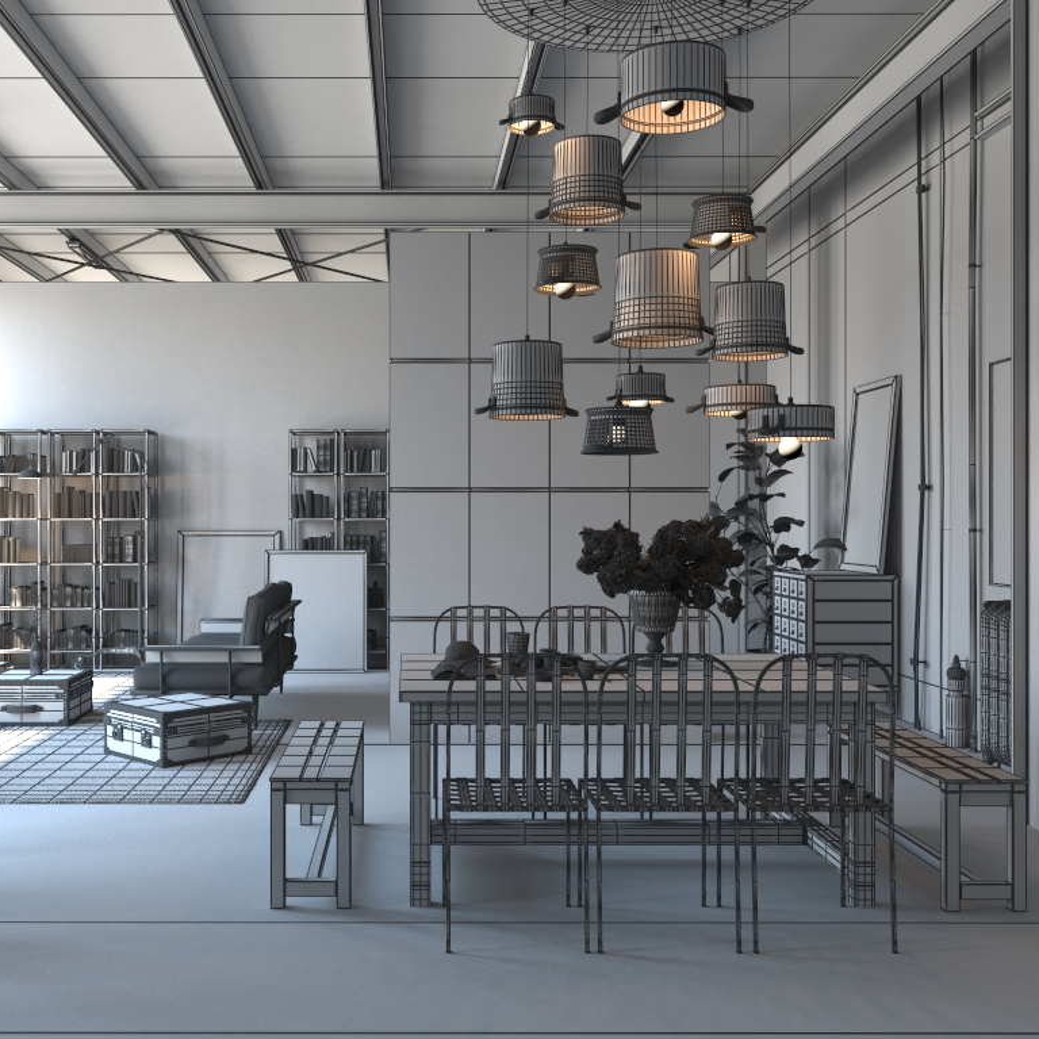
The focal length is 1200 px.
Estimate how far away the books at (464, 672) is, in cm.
620.1
